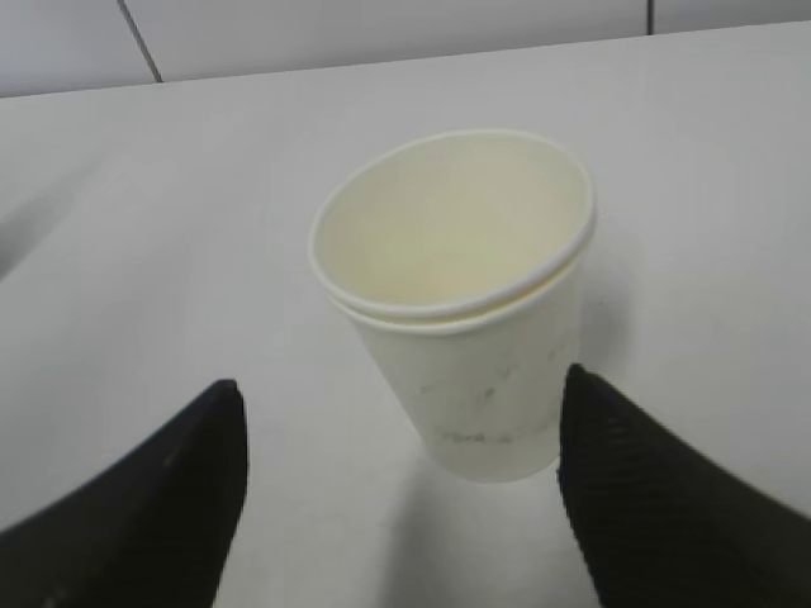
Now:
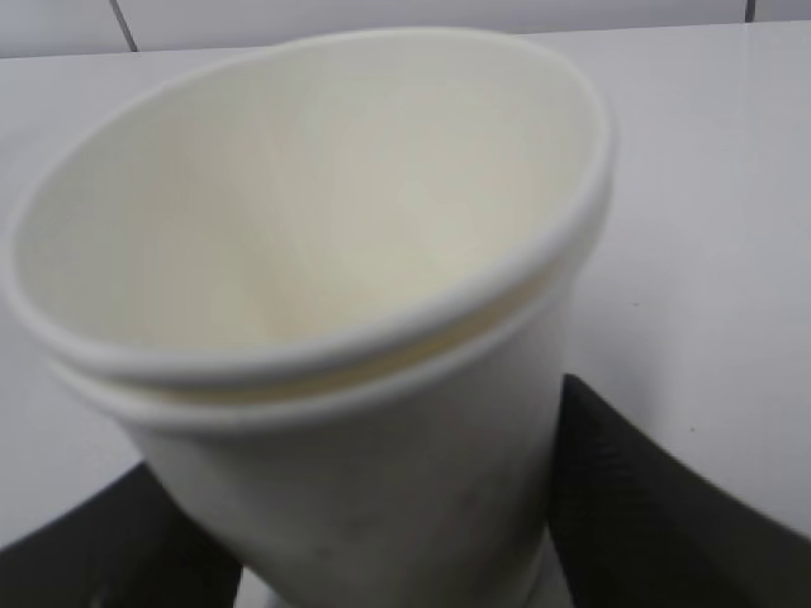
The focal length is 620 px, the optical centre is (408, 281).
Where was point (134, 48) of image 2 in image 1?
[159, 79]
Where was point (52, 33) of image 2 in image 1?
[82, 70]
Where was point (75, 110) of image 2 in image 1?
[128, 138]
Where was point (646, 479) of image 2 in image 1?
on the gripper
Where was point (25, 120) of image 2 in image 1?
[87, 149]
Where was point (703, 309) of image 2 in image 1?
[609, 240]
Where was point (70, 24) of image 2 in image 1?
[99, 62]
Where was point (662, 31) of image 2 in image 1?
[585, 46]
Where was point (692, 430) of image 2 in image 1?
[600, 305]
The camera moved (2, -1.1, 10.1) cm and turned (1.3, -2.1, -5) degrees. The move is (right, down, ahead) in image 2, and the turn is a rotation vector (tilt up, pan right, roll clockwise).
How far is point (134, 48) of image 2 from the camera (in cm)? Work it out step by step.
Same point in image 1: (159, 79)
Lens distortion: small
With the camera's turn undone = (159, 79) rotated by (-1.3, 2.1, 5) degrees = (204, 78)
Parallax in x = 204 − 134 = 70 px
Pixels from centre = 204 − 408 = -204 px
Depth = (focal length × move right − pixels from centre × move ahead) ÷ parallax = (620 × 2 − (-204) × 10.1) ÷ 70 = (1240 − (-2060.4)) ÷ 70 = 3300.4 ÷ 70 = 47.1 cm
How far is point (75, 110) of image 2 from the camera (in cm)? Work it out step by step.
Same point in image 1: (128, 138)
Lens distortion: small
With the camera's turn undone = (128, 138) rotated by (-1.3, 2.1, 5) degrees = (169, 132)
Parallax in x = 169 − 75 = 94 px
Pixels from centre = 169 − 408 = -239 px
Depth = (focal length × move right − pixels from centre × move ahead) ÷ parallax = (620 × 2 − (-239) × 10.1) ÷ 94 = (1240 − (-2413.9)) ÷ 94 = 3653.9 ÷ 94 = 38.9 cm
